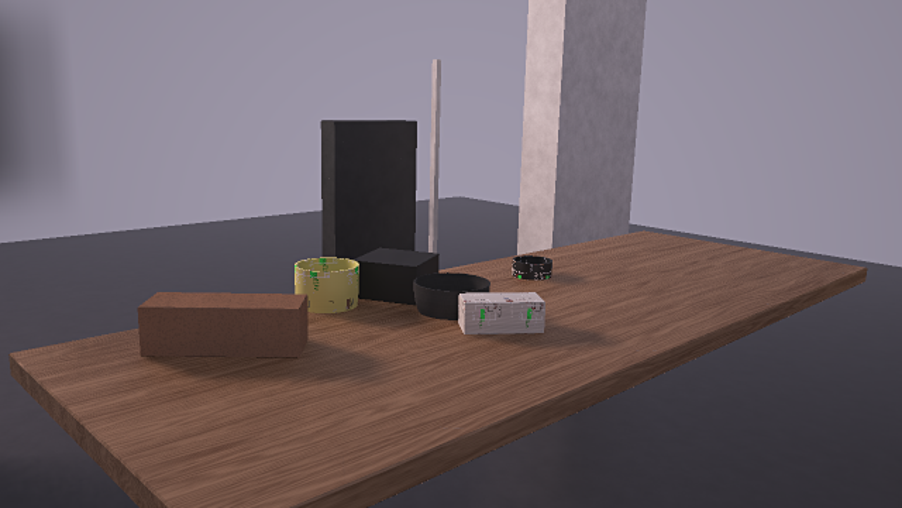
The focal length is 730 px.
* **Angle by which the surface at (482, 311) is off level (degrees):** 89°
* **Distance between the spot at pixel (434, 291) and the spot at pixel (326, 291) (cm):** 15.6 centimetres
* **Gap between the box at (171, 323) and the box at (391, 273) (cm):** 20.1 centimetres
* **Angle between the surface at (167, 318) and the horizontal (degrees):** 90°
